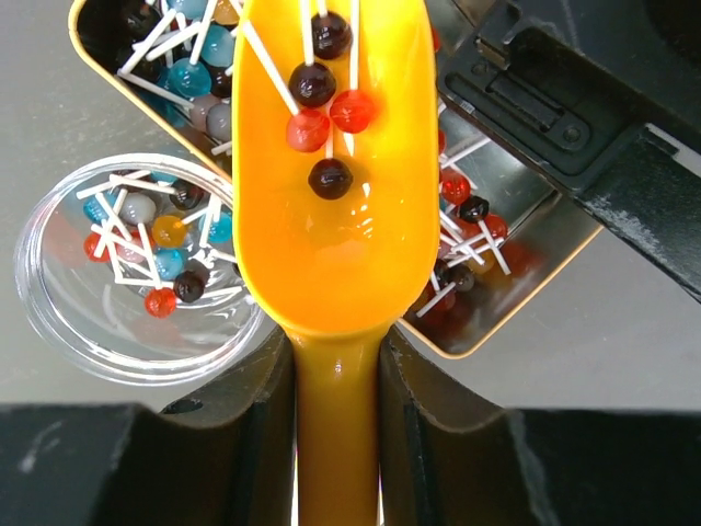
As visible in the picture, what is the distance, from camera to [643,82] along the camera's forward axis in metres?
0.084

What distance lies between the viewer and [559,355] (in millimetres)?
258

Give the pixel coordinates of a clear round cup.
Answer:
(66, 307)

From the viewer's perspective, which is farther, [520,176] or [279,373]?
[520,176]

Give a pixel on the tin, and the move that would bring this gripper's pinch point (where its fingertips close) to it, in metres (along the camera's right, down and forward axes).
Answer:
(515, 285), offset (0.079, -0.012, 0.046)

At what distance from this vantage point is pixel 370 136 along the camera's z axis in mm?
130

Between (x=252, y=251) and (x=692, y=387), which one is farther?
(x=692, y=387)

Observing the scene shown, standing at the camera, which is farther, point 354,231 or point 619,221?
point 354,231

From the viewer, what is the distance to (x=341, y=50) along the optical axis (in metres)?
0.126

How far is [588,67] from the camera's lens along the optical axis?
0.091 meters

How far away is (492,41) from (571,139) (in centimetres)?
3.1

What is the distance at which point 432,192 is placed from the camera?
12.0 centimetres

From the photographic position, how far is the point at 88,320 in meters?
0.207

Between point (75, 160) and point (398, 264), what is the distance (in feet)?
0.504

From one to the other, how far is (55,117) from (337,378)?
165 millimetres

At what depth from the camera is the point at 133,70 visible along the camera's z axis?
0.509ft

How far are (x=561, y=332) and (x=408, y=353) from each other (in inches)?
7.21

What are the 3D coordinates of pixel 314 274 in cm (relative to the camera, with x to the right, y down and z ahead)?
(-1.0, 0.2, 12.3)

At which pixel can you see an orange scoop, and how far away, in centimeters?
[329,253], 12.7 centimeters

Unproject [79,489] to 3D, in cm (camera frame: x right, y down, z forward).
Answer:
(-1.9, 1.6, 3.0)
